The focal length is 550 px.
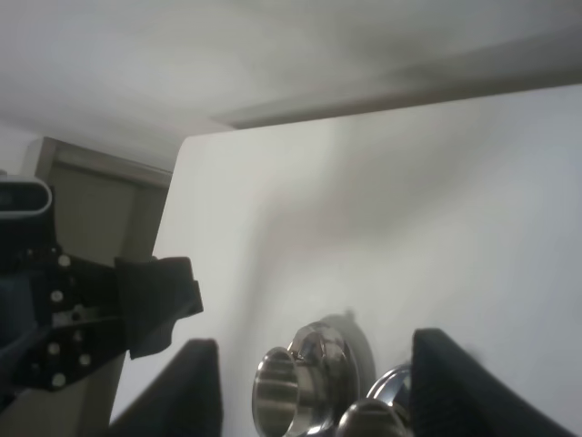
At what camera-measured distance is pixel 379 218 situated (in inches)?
15.46

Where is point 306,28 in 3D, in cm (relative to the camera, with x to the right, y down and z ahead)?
(1.0, -14.5, 42.3)

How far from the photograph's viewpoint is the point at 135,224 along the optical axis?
3.431 ft

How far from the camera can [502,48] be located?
0.375 m

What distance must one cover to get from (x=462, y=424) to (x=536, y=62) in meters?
0.341

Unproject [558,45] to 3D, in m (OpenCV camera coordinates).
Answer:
(0.166, -0.109, 0.350)

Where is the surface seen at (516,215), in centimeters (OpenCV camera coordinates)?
(11.9, -0.2, 29.7)

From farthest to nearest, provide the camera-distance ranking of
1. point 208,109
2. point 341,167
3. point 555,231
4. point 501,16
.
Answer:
point 208,109, point 341,167, point 501,16, point 555,231

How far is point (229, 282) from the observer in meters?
0.568

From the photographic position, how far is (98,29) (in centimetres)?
52.4

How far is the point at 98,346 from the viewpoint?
25.7cm

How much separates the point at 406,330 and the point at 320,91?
268mm

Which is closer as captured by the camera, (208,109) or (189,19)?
(189,19)

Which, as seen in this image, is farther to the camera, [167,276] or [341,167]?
[341,167]

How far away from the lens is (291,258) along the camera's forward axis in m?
0.479

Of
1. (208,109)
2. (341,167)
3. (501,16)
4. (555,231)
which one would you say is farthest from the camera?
(208,109)

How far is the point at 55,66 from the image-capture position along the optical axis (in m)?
0.647

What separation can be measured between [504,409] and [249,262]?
18.19 inches

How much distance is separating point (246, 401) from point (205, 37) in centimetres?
31.6

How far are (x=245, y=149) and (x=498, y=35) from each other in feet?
1.058

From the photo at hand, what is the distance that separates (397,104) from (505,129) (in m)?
0.192

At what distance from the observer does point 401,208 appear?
0.376 metres

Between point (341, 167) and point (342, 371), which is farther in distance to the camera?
point (341, 167)
